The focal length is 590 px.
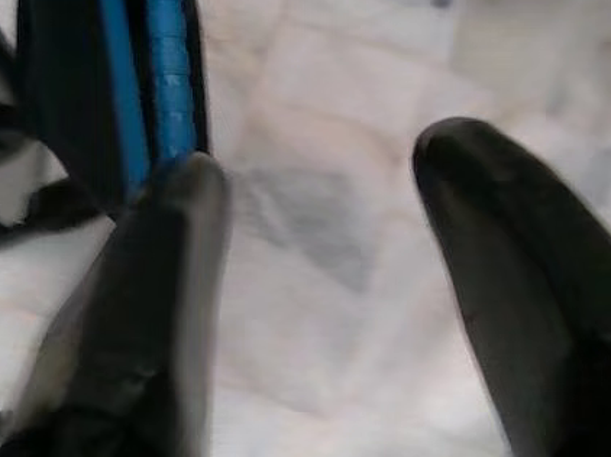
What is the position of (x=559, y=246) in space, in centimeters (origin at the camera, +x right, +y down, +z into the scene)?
(2.9, 0.2, 6.8)

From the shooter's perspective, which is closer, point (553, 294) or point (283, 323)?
point (553, 294)

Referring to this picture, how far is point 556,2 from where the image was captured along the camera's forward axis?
0.991 meters

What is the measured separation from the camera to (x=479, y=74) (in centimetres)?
92.9

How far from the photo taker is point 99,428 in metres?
0.069

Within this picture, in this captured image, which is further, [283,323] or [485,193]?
[283,323]

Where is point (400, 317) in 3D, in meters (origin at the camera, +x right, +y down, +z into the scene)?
(0.127, 0.120, 0.805)

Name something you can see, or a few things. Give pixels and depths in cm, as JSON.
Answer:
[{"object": "blue bar", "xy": [154, 18], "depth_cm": 17.3}]

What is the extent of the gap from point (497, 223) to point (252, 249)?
0.738 metres

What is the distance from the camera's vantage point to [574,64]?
964 mm

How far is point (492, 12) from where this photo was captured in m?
0.963

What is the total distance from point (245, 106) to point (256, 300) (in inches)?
11.46

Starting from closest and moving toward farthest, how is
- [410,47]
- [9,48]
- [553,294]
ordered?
[553,294] < [9,48] < [410,47]

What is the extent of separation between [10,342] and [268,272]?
0.338 m

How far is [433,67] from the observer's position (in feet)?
3.015

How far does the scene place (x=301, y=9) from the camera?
2.994 feet

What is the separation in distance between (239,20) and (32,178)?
1.653 feet

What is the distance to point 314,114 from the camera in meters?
0.874
